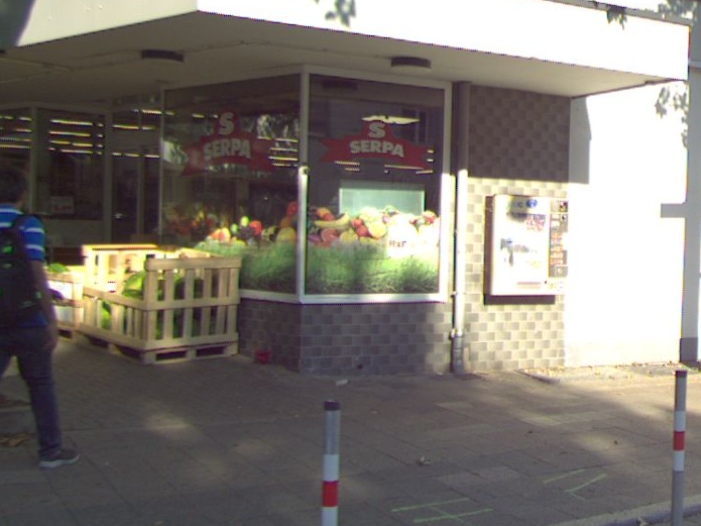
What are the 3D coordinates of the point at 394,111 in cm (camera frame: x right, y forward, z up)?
(52, 1160, 166)

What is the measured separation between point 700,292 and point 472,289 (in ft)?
10.5

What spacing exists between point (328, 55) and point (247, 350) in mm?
3048

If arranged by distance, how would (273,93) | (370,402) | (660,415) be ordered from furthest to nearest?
(273,93) → (370,402) → (660,415)

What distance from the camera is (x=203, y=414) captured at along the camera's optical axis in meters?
8.36

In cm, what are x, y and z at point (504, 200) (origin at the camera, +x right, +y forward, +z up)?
(160, 1040, 63)

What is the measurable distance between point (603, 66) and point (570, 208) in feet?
6.82

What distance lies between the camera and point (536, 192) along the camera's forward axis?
10.8 metres

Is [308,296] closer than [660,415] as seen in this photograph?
No

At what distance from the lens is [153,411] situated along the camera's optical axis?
838 cm

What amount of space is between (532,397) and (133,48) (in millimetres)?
4771

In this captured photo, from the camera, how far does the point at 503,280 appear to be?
34.2 ft

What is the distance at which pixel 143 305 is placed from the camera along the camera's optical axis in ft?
33.0

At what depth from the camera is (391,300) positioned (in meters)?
10.3

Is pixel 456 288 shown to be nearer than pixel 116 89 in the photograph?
Yes

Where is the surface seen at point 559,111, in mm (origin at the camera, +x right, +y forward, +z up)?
(2297, 10890, 1621)

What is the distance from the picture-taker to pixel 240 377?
9.56 meters

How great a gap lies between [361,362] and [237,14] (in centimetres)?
374

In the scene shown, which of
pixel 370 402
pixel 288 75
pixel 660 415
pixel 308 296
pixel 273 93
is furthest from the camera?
pixel 273 93

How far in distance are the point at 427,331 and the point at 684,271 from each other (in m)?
3.50

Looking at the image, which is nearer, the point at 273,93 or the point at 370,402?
the point at 370,402

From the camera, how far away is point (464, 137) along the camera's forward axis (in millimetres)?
10360

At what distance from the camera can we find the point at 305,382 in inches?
379
